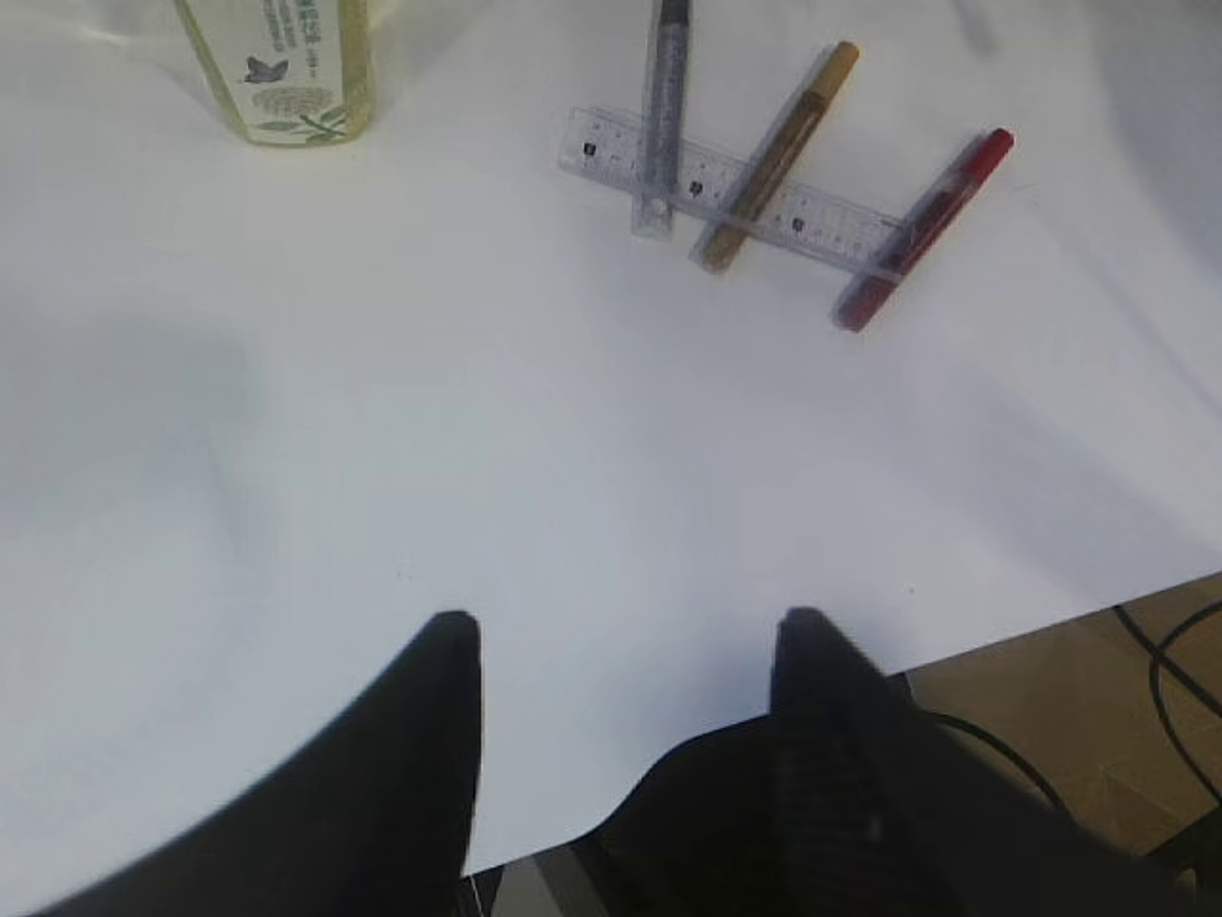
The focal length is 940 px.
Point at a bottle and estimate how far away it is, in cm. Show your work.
Position in the image: (287, 62)
Edge pixels: (207, 73), (369, 73)
Size in pixels = 369 - 207 = 162 px
Real size: about 5.7 cm
Distance from the camera = focal length * real size / size in pixels = 940 * 5.7 / 162 = 33.1 cm
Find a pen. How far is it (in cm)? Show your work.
Position in the image: (944, 201)
Edge pixels: (843, 325), (1004, 131)
Size in pixels = sqrt((1004 - 843)^2 + (325 - 131)^2) = 252 px
Real size: about 12.7 cm
Distance from the camera = focal length * real size / size in pixels = 940 * 12.7 / 252 = 47.4 cm
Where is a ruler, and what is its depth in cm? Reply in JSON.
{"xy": [808, 220], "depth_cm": 43.7}
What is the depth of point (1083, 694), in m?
1.337
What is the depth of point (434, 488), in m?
0.394
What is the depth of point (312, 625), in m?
0.378
